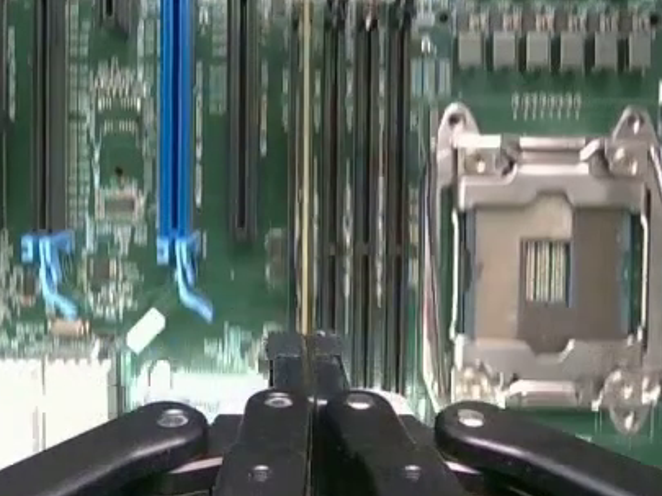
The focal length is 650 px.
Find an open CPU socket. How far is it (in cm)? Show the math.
Position in the image: (545, 257)
Edge pixels: (549, 137), (552, 408)
Apparent size = √((552 - 549)² + (408 - 137)²) = 271 px
True size ≈ 8.5 cm
Depth = focal length · true size / apparent size = 650 · 8.5 / 271 = 20.4 cm
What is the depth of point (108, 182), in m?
0.206
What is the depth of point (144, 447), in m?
0.093
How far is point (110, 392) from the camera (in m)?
0.202
